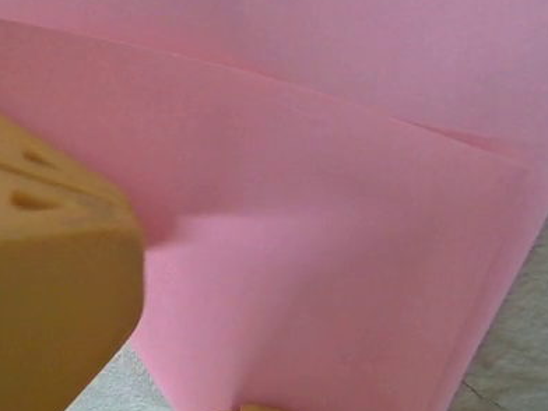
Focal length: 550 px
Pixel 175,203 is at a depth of 81 mm.
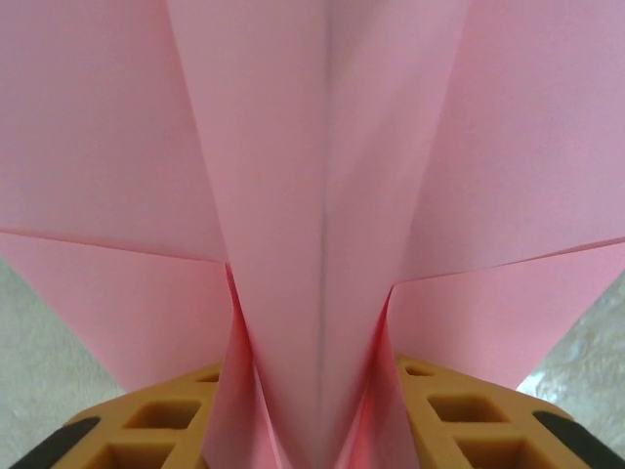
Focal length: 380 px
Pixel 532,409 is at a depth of 64 mm.
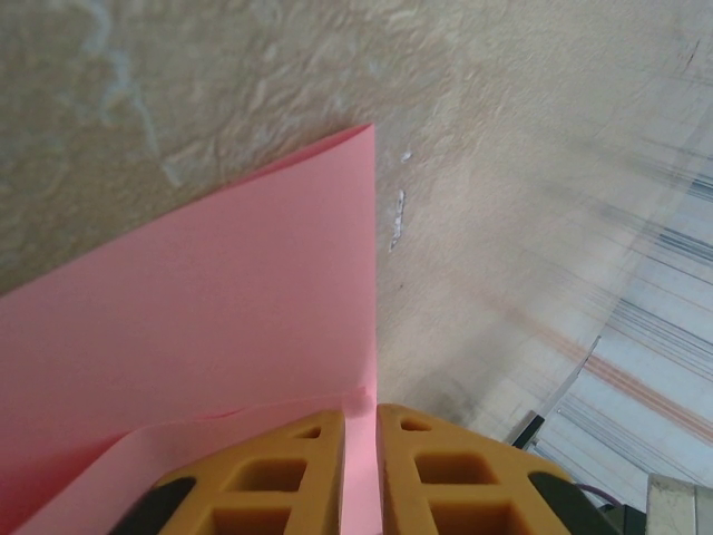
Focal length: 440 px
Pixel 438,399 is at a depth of 156 mm.
